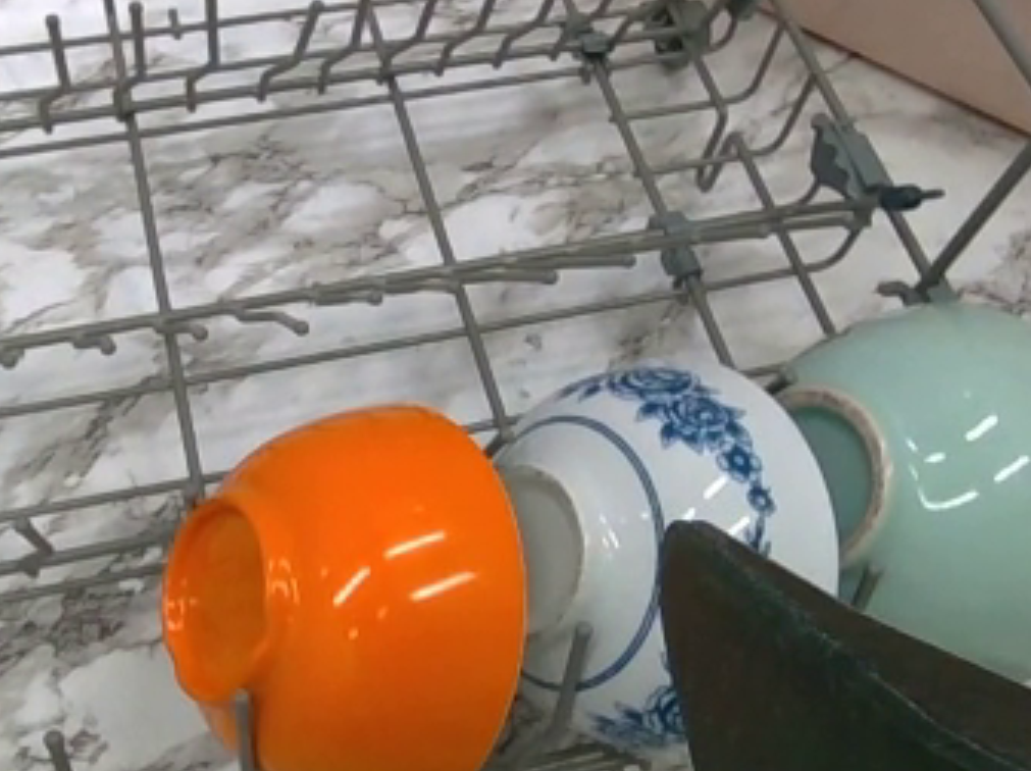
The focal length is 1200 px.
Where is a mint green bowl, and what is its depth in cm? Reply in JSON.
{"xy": [968, 442], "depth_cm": 31.7}
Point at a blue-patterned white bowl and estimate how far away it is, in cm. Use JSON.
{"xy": [647, 445], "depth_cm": 31.5}
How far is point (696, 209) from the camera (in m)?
0.53
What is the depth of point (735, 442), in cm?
31.3
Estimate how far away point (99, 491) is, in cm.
44.5
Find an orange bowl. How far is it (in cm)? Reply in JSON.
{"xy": [341, 588], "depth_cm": 29.4}
